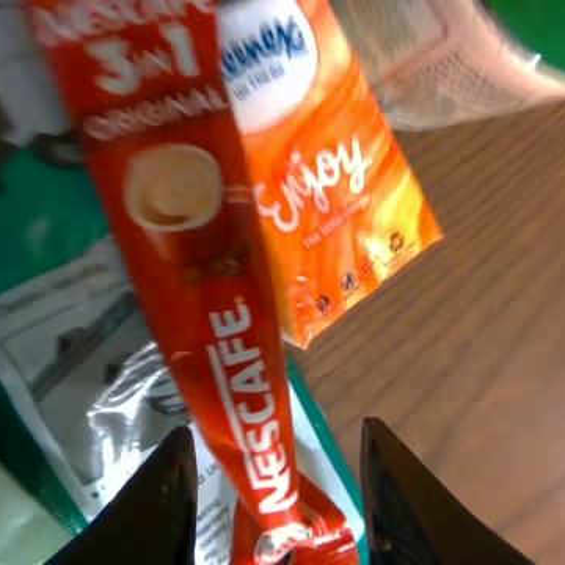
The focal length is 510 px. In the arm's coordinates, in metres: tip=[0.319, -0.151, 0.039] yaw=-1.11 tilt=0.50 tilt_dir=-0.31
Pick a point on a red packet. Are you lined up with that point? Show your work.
Red packet: pixel (131, 49)
Where the gripper would land: (243, 440)
Gap right in the image ≈ -0.023 m
Gap up in the image ≈ 0.075 m
Image right, in the arm's axes = (cos(yaw), sin(yaw)) = (cos(-1.11), sin(-1.11)) = (0.445, -0.896)
Image up, in the arm's axes = (-sin(yaw), cos(yaw)) = (0.896, 0.445)
Move = gap right × image right + gap up × image up = -0.023 × (0.445, -0.896) + 0.075 × (0.896, 0.445) = (0.057, 0.054) m
New position = tip + move = (0.319, -0.151) + (0.057, 0.054) = (0.376, -0.097) m
Distance to move = √(0.057² + 0.054²) = 0.079 m
Lined up (within 0.02 m)? 0.079 ≥ 0.02, so no
